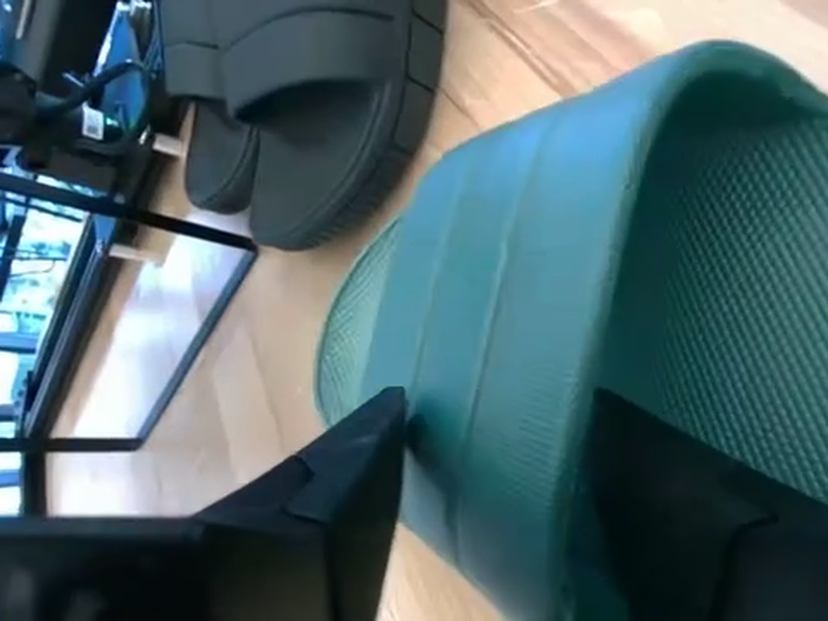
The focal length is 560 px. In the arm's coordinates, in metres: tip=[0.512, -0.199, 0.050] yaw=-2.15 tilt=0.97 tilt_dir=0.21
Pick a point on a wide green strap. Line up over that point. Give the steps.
Wide green strap: at (545, 345)
Going straight down, the gripper lands at: (498, 413)
Gap right in the image ~ 0.022 m
Gap up in the image ~ 0.007 m
Image right, in the arm's axes = (cos(yaw), sin(yaw)) = (cos(-2.15), sin(-2.15)) = (-0.547, -0.837)
Image up, in the arm's axes = (-sin(yaw), cos(yaw)) = (0.837, -0.547)
Move = gap right * image right + gap up * image up = 0.022 * (-0.547, -0.837) + 0.007 * (0.837, -0.547) = (-0.006, -0.022) m
Goal = tip + move = (0.512, -0.199) + (-0.006, -0.022) = (0.506, -0.221) m
Length of the move = sqrt((-0.006)**2 + (-0.022)**2) = 0.023 m
Lined up before the move (within 0.02 m)? 0.023 >= 0.02, so no
